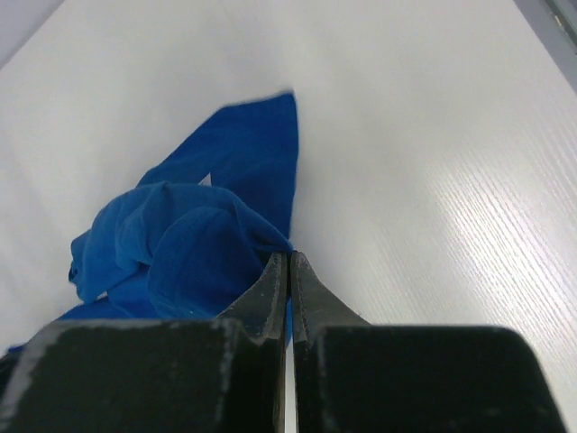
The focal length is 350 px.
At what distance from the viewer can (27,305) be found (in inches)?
19.86

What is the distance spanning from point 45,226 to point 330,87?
0.426m

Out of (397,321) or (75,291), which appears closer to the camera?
(397,321)

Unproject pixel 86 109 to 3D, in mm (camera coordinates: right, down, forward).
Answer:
(-262, -132, 454)

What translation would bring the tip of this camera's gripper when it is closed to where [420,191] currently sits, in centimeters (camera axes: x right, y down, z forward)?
(12.7, -3.7, 18.7)

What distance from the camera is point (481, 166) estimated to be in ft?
1.049

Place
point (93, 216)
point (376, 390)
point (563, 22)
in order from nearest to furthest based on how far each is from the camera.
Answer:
point (376, 390)
point (563, 22)
point (93, 216)

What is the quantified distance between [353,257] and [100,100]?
14.52 inches

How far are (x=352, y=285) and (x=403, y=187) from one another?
0.111 metres

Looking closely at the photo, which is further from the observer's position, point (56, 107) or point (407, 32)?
point (56, 107)

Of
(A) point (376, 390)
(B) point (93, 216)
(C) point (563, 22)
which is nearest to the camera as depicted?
(A) point (376, 390)

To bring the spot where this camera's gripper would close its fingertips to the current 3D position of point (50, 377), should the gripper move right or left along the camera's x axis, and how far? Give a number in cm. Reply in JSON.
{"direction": "left", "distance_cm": 2.0}

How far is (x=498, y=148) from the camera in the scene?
1.035 feet

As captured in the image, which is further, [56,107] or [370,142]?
[56,107]

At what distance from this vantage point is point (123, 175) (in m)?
0.440

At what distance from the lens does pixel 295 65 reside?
37.0 cm

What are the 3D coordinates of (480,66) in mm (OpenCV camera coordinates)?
(175, -133, 319)

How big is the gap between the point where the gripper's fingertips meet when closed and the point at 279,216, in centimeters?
20.9

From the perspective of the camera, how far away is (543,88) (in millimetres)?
304

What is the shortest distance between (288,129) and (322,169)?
5.4cm

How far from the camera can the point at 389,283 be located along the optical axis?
1.142 ft

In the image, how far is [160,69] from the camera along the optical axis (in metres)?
0.419

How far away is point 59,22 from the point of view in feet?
1.512

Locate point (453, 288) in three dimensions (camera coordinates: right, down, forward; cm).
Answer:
(15.5, 7.2, 33.0)

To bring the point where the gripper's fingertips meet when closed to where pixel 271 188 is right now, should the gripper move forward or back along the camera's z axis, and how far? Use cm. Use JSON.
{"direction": "forward", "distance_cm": 21.0}

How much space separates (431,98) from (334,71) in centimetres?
9.9
